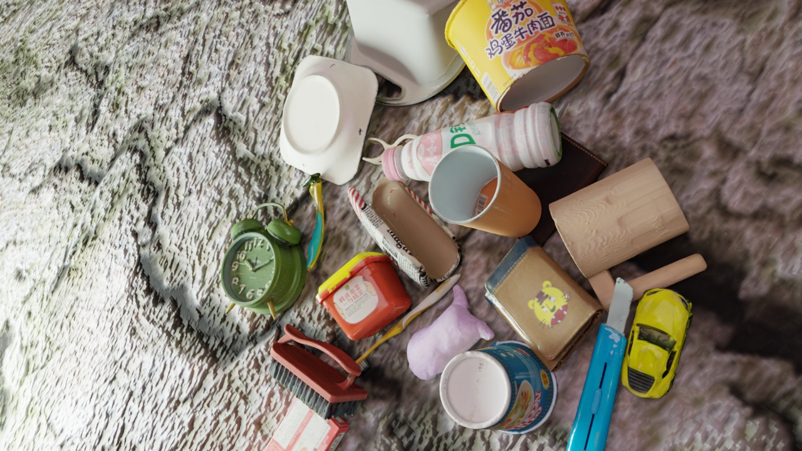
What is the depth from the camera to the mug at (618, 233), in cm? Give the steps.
Edges: (609, 175), (662, 288)
Real span across the line of sight ≈ 12.1 cm
Span in pixels = √((662 - 609)² + (288 - 175)²) = 125 px
Focal length ≈ 570 px
Depth = focal length · real span / span in pixels = 570 · 12.1 / 125 = 55.2 cm
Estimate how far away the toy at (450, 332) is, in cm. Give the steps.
Edges: (412, 372), (484, 321)
Real span across the line of sight ≈ 10.0 cm
Span in pixels = √((484 - 412)² + (372 - 321)²) = 88 px
Depth = focal length · real span / span in pixels = 570 · 10.0 / 88 = 64.8 cm
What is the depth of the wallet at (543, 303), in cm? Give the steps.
Edges: (498, 264), (580, 343)
Real span across the line of sight ≈ 11.7 cm
Span in pixels = √((580 - 498)² + (343 - 264)²) = 114 px
Depth = focal length · real span / span in pixels = 570 · 11.7 / 114 = 58.5 cm
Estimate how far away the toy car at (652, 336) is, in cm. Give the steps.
Edges: (670, 290), (639, 396)
Real span across the line of sight ≈ 10.4 cm
Span in pixels = √((670 - 639)² + (396 - 290)²) = 110 px
Depth = focal length · real span / span in pixels = 570 · 10.4 / 110 = 53.9 cm
